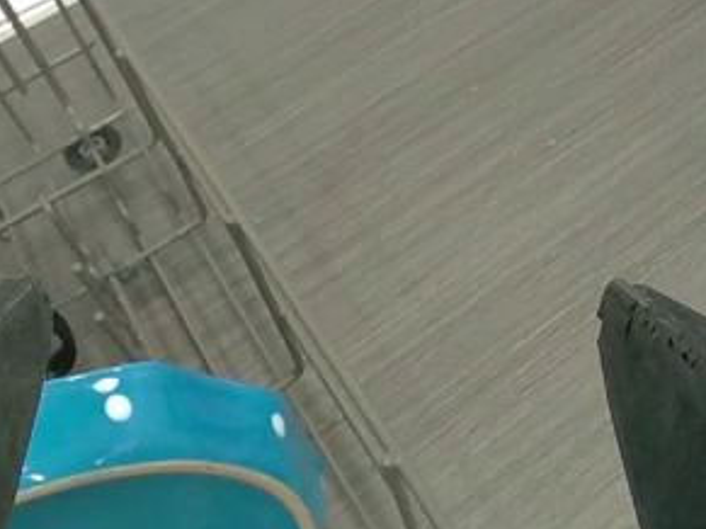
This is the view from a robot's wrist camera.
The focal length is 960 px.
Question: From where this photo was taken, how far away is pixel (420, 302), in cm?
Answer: 49.8 centimetres.

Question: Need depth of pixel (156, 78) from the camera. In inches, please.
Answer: 24.5 inches.

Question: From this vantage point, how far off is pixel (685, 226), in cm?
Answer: 49.5 centimetres.

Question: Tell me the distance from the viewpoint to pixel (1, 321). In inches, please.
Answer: 5.1 inches.

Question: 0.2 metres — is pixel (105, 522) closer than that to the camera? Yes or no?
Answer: No.

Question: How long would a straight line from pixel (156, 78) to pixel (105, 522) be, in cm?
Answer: 41.0 centimetres.

